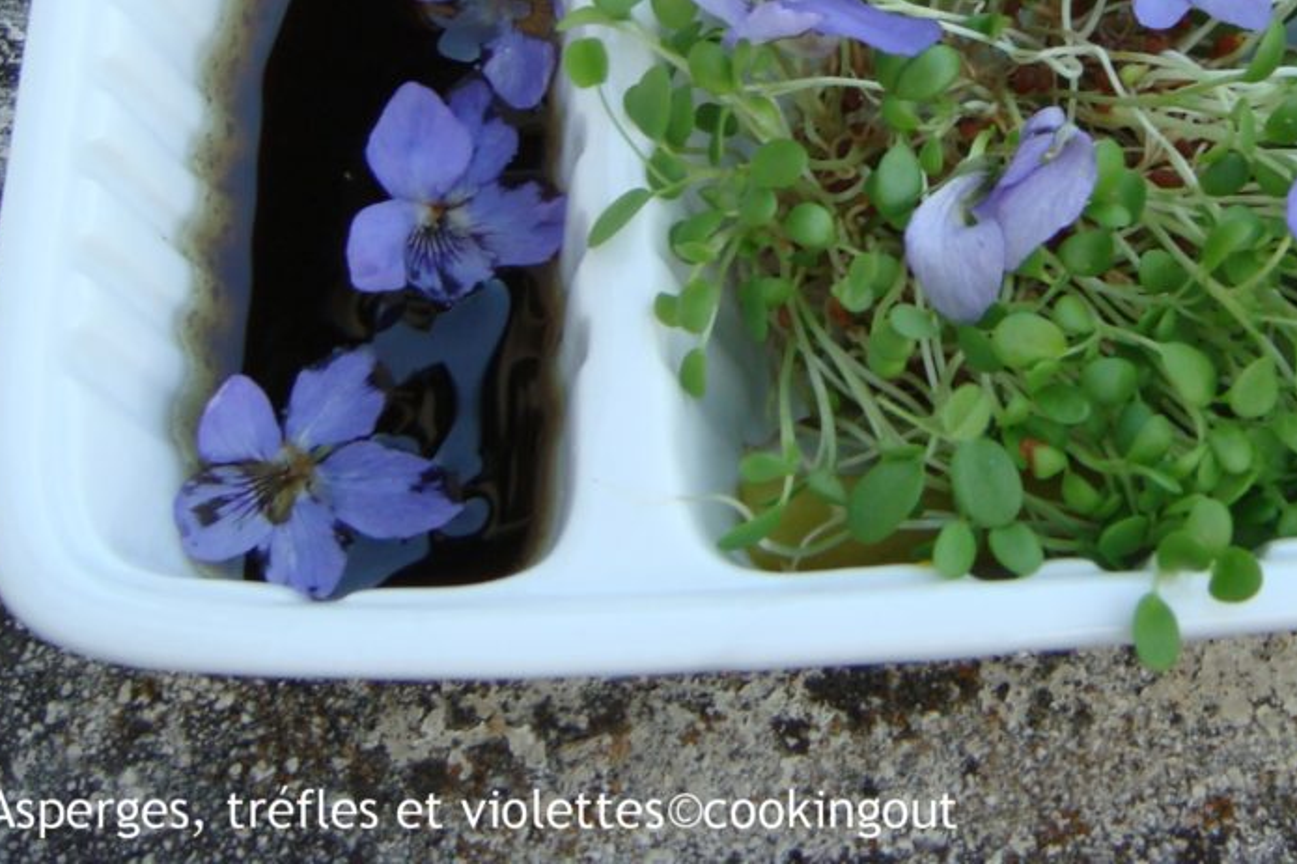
Taking depth into account, what's the distance between the rectangular serving dish at 616,370 and the violet petal at 864,21? -> 3.5 cm.
depth from camera for the rectangular serving dish at 616,370 -> 23.0 cm.
camera to the violet petal at 864,21 distance pls -> 22.3 cm.
Pixel 383,295 and pixel 493,181: distance? -> 1.4 cm.
How far does the camera sit from pixel 626,489? -> 22.5 cm.
